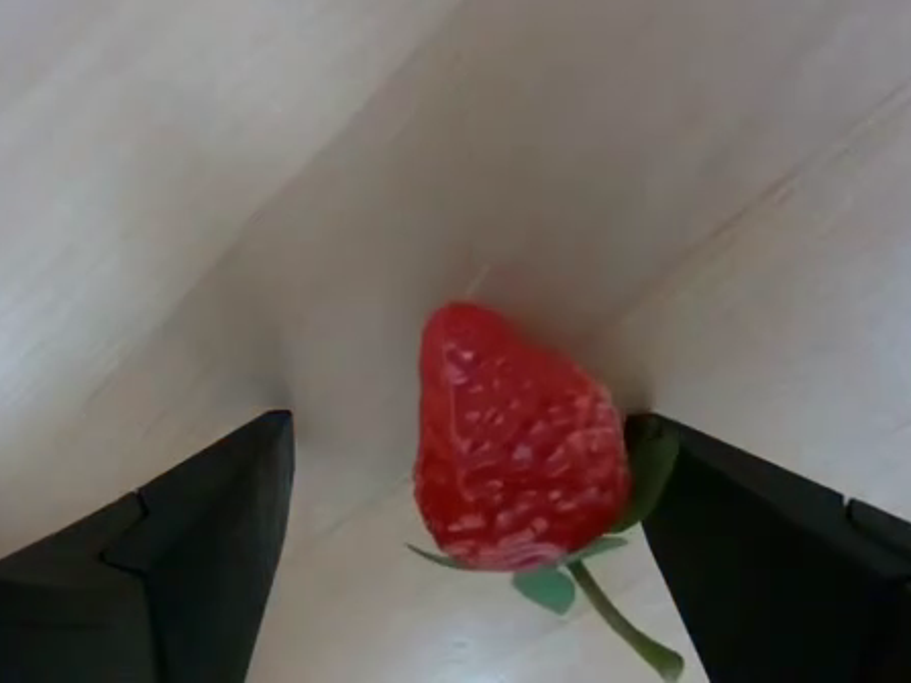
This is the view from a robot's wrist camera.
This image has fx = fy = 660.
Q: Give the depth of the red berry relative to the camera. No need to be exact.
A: In camera coordinates, the red berry has a depth of 9 centimeters.
